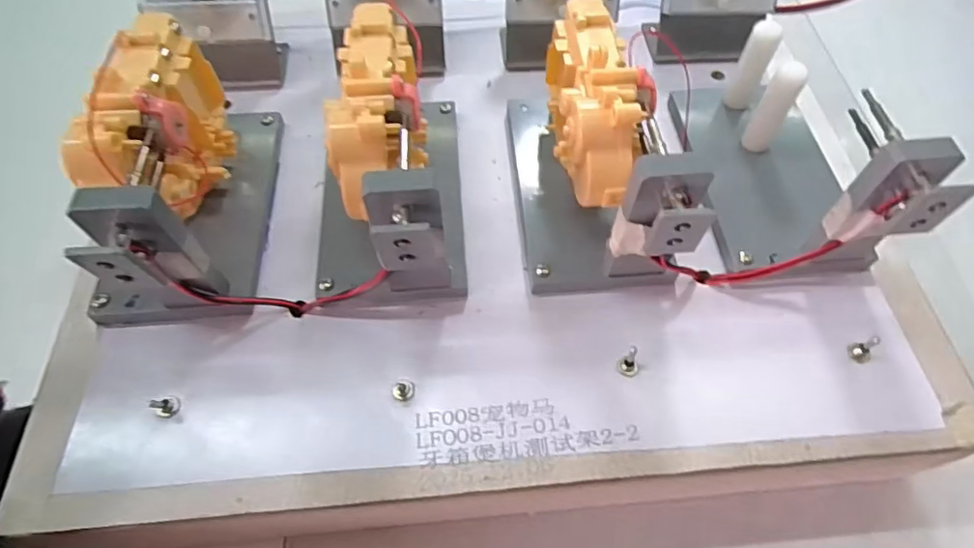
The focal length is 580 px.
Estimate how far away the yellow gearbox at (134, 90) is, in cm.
25.5
